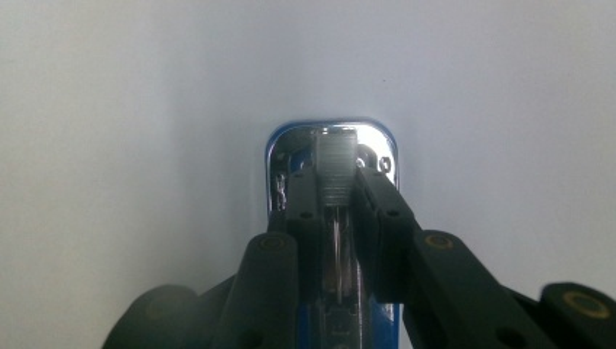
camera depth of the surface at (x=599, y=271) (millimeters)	136
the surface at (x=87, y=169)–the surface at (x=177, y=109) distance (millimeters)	52
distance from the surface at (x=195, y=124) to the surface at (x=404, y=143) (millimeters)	95
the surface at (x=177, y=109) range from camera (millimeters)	145
